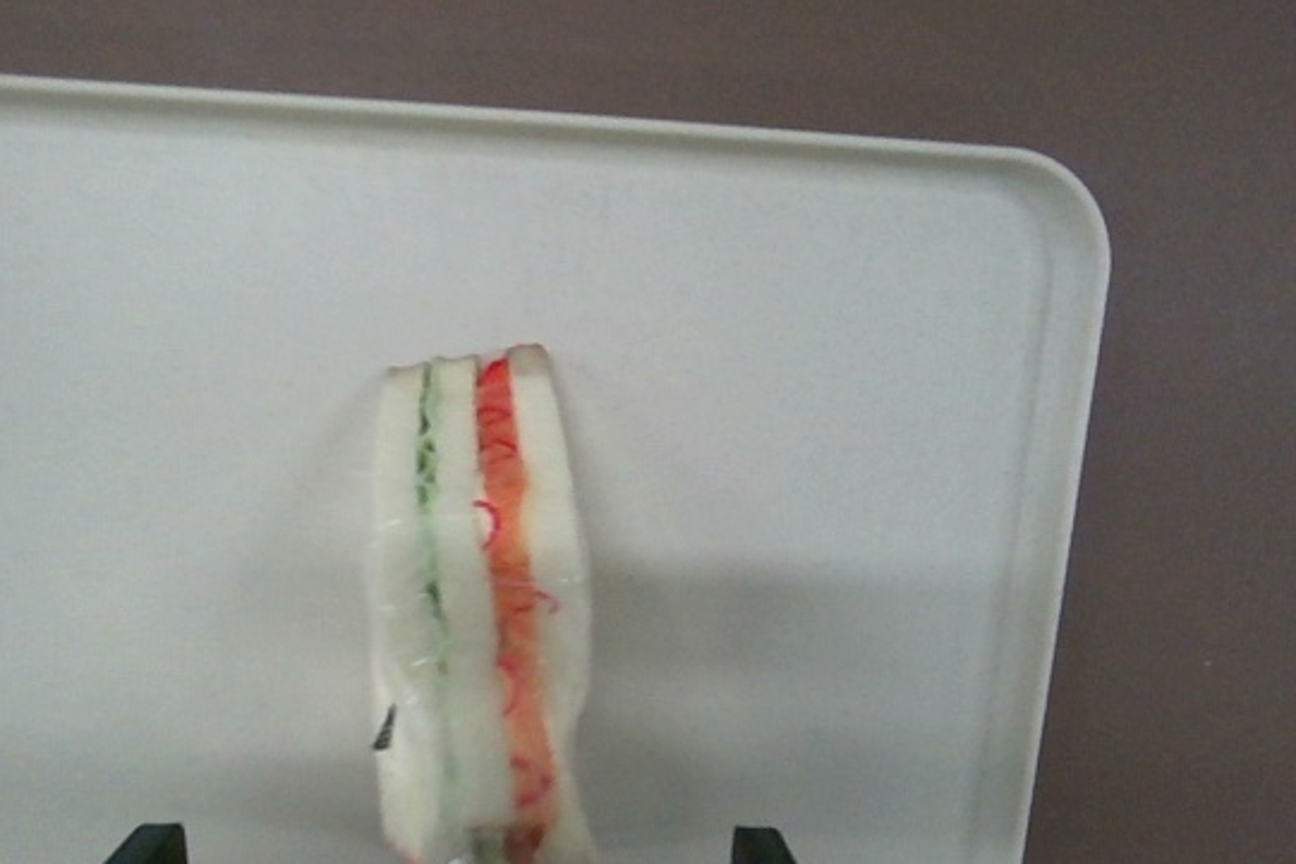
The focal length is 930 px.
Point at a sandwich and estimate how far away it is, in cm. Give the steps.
Pixel: (480, 630)
Endpoints: (372, 649), (590, 643)
Apparent size = √((590 − 372)² + (649 − 643)²) = 218 px
Physical size ≈ 5.9 cm
Distance from the camera = focal length × physical size ÷ apparent size = 930 × 5.9 ÷ 218 = 25.2 cm
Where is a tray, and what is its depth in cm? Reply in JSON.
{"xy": [51, 436], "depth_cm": 26.4}
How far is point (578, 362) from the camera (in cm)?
27.0
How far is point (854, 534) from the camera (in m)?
0.283
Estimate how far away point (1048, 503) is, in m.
0.285
